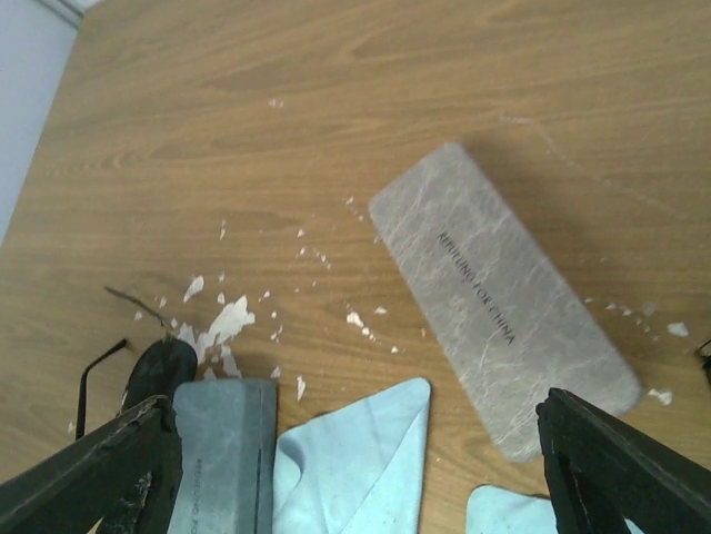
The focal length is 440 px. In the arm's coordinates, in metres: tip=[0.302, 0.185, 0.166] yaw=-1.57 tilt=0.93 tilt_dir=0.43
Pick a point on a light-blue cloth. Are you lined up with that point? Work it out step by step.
Light-blue cloth: pixel (349, 466)
Spot straight below the gripper: (490, 424)
Offset right in the image ≈ -0.093 m
Offset up in the image ≈ -0.022 m
Image right, in the arm's axes = (cos(yaw), sin(yaw)) = (cos(-1.57), sin(-1.57)) = (0.001, -1.000)
Image up, in the arm's axes = (-sin(yaw), cos(yaw)) = (1.000, 0.001)
Move = offset right · image right + offset up · image up = -0.093 · (0.001, -1.000) + (-0.022) · (1.000, 0.001) = (-0.022, 0.093) m
Goal = tip + move = (0.302, 0.185) + (-0.022, 0.093) = (0.280, 0.278) m
Length of the move = √((-0.022)² + 0.093²) = 0.096 m
Lined up (within 0.02 m)? 0.096 ≥ 0.02, so no
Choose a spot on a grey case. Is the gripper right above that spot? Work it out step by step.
Grey case: pixel (517, 336)
Spot straight below the gripper: (490, 424)
Offset right in the image ≈ 0.017 m
Offset up in the image ≈ 0.037 m
Image right, in the arm's axes = (cos(yaw), sin(yaw)) = (cos(-1.57), sin(-1.57)) = (0.001, -1.000)
Image up, in the arm's axes = (-sin(yaw), cos(yaw)) = (1.000, 0.001)
Move = offset right · image right + offset up · image up = 0.017 · (0.001, -1.000) + 0.037 · (1.000, 0.001) = (0.037, -0.017) m
Goal = tip + move = (0.302, 0.185) + (0.037, -0.017) = (0.339, 0.168) m
Length of the move = √(0.037² + (-0.017)²) = 0.041 m
Lined up (within 0.02 m)? 0.041 ≥ 0.02, so no
